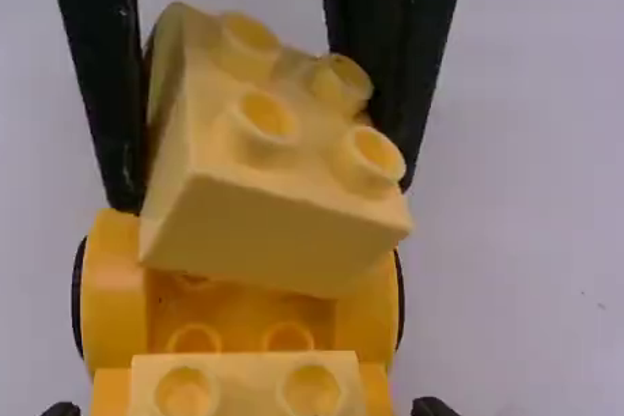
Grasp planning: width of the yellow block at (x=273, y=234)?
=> 0.034 meters
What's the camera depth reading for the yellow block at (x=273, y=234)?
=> 0.071 meters
